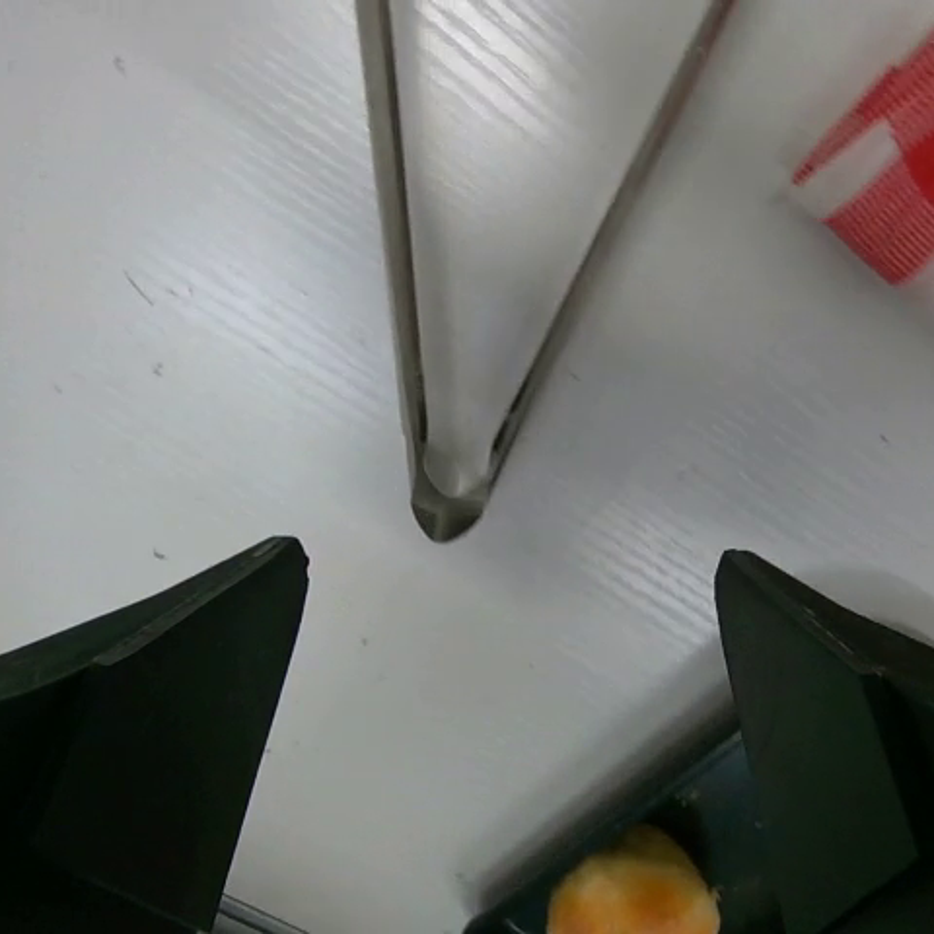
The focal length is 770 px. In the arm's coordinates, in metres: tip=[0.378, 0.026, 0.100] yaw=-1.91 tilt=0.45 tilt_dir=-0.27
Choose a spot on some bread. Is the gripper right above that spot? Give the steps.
Bread: at (639, 886)
Where the gripper would land: (527, 415)
Offset right in the picture ≈ 0.040 m
Offset up in the picture ≈ -0.171 m
Picture right, in the arm's axes = (cos(yaw), sin(yaw)) = (cos(-1.91), sin(-1.91)) = (-0.333, -0.943)
Picture up, in the arm's axes = (-sin(yaw), cos(yaw)) = (0.943, -0.333)
Move = offset right × picture right + offset up × picture up = 0.040 × (-0.333, -0.943) + (-0.171) × (0.943, -0.333) = (-0.175, 0.019) m
Goal = tip + move = (0.378, 0.026) + (-0.175, 0.019) = (0.203, 0.045) m
Distance to move = √((-0.175)² + 0.019²) = 0.176 m
Lined up (within 0.02 m)? 0.176 ≥ 0.02, so no
